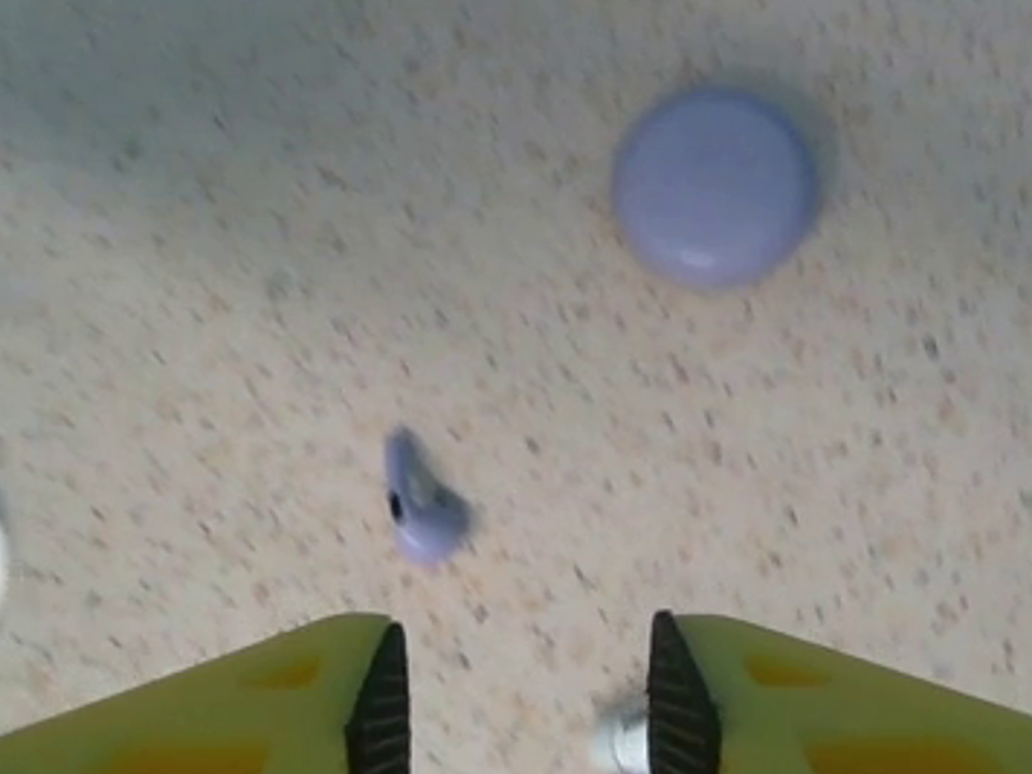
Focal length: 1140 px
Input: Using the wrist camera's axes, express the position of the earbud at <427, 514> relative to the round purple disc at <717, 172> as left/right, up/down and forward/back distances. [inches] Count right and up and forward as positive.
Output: -2.7, -3.2, 0.1
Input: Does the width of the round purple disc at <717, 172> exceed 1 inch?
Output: yes
